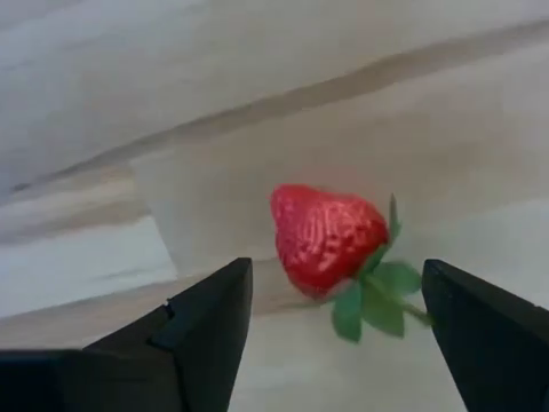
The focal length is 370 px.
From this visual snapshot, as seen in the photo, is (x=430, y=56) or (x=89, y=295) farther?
(x=89, y=295)

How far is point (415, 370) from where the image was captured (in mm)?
135

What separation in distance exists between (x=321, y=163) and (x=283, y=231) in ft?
0.079

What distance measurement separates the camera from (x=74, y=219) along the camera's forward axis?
0.431ft

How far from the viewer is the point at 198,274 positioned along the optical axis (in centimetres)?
13.1

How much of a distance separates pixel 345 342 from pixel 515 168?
3.24 inches

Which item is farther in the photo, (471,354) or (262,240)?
(262,240)

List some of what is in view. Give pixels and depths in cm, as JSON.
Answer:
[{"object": "red strawberry", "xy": [325, 238], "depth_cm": 10.8}]

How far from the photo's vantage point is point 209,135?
0.374 ft

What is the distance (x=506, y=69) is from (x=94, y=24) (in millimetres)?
114

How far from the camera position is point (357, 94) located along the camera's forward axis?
4.07 inches

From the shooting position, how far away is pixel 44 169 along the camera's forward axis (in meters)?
0.126

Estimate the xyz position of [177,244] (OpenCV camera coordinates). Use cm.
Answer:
(-3.3, 1.3, 12.9)

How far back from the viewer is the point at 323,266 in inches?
4.34

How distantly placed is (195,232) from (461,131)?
8.9 cm

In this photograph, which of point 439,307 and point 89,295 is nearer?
point 439,307

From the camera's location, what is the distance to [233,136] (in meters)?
0.113

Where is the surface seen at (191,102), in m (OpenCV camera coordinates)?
(-0.024, -0.030, 0.111)
